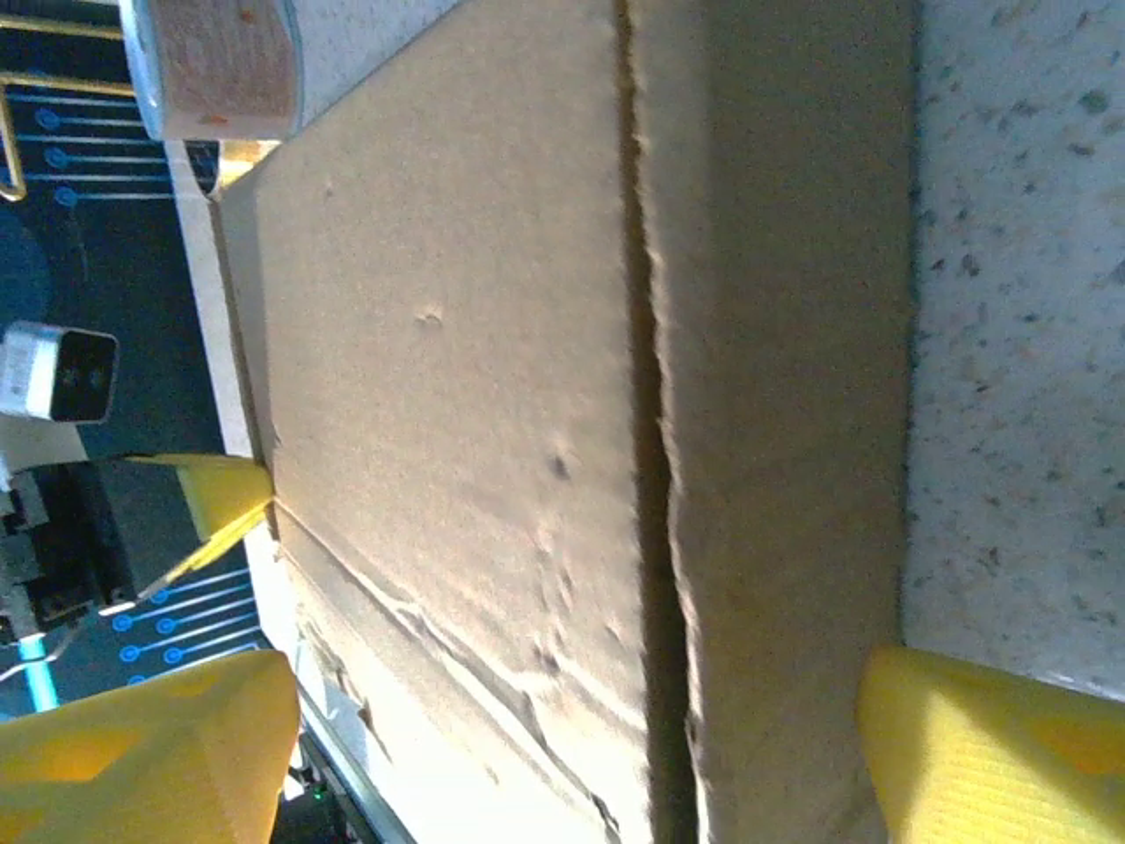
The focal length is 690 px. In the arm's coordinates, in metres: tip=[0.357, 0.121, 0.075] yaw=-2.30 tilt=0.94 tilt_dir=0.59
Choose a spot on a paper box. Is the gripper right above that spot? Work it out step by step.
Paper box: pixel (442, 354)
Spot straight below the gripper: (643, 653)
Offset right in the picture ≈ -0.062 m
Offset up in the picture ≈ 0.037 m
Picture right, in the arm's axes = (cos(yaw), sin(yaw)) = (cos(-2.30), sin(-2.30)) = (-0.666, -0.746)
Picture up, in the arm's axes = (-sin(yaw), cos(yaw)) = (0.746, -0.666)
Move = offset right × picture right + offset up × picture up = -0.062 × (-0.666, -0.746) + 0.037 × (0.746, -0.666) = (0.069, 0.022) m
New position = tip + move = (0.357, 0.121) + (0.069, 0.022) = (0.426, 0.143) m
Length of the move = √(0.069² + 0.022²) = 0.072 m
Lined up (within 0.02 m)? 0.072 ≥ 0.02, so no
